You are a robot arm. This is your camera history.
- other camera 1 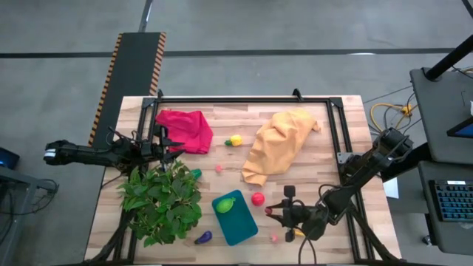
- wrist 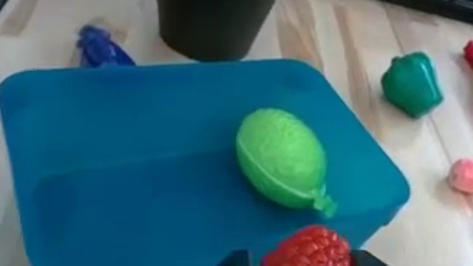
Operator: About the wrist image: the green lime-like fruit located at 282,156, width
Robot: About 5.0cm, judging by the image.
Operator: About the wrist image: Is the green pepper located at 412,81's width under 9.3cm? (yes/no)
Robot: yes
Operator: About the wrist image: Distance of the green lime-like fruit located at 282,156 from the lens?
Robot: About 27.5cm from the camera.
